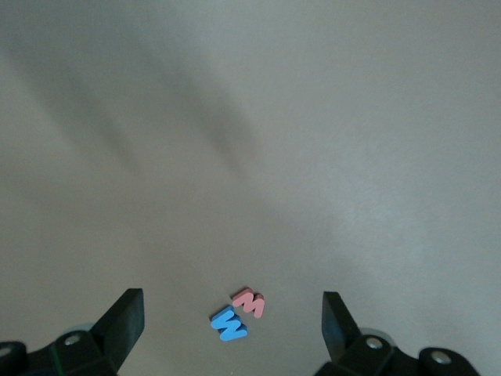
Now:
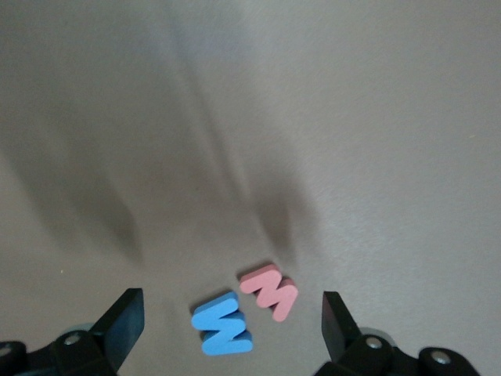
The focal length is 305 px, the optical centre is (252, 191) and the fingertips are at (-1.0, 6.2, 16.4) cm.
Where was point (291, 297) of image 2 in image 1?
[261, 305]
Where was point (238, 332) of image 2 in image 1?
[237, 326]
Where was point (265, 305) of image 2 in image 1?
[248, 311]
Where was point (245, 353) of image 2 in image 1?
[244, 337]
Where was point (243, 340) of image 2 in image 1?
[241, 330]
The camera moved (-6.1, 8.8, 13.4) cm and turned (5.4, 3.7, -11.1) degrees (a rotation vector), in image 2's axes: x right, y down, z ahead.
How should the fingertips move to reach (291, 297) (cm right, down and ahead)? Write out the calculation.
In image 1: (261, 305)
Lens distortion: small
With the camera's turn undone = (261, 305) rotated by (-5.4, -3.7, 11.1) degrees = (215, 337)
Shift in x = 215 − 291 = -76 px
Pixels from centre = 215 − 252 = -37 px
Depth = (focal length × move right − pixels from centre × move ahead) / shift = (305 × (-6.1) − (-37) × 13.4) / (-76) = (-1860.5 − (-495.8)) / (-76) = -1364.7 / (-76) = 18.0 cm
Right of the camera = (x − centre x) × depth / focal length = (291 − 252) × 18.0 / 305 = 2.3 cm
Down from the camera = (y − centre y) × depth / focal length = (297 − 191) × 18.0 / 305 = 6.3 cm
Offset = (right, down, depth) − fingertips = (2.3, 6.3, 18.0) − (-1.0, 6.2, 16.4) = (3.3, 0.1, 1.6) cm
Between the fingers? maybe
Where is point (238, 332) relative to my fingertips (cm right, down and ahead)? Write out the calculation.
In image 1: (237, 326)
Lens distortion: small
With the camera's turn undone = (237, 326) rotated by (-5.4, -3.7, 11.1) degrees = (186, 355)
Shift in x = 186 − 238 = -52 px
Pixels from centre = 186 − 252 = -66 px
Depth = (focal length × move right − pixels from centre × move ahead) / shift = (305 × (-6.1) − (-66) × 13.4) / (-52) = (-1860.5 − (-884.4)) / (-52) = -976.1 / (-52) = 18.8 cm
Right of the camera = (x − centre x) × depth / focal length = (238 − 252) × 18.8 / 305 = -0.9 cm
Down from the camera = (y − centre y) × depth / focal length = (332 − 191) × 18.8 / 305 = 8.7 cm
Offset = (right, down, depth) − fingertips = (-0.9, 8.7, 18.8) − (-1.0, 6.2, 16.4) = (0.1, 2.5, 2.4) cm
Between the fingers? no
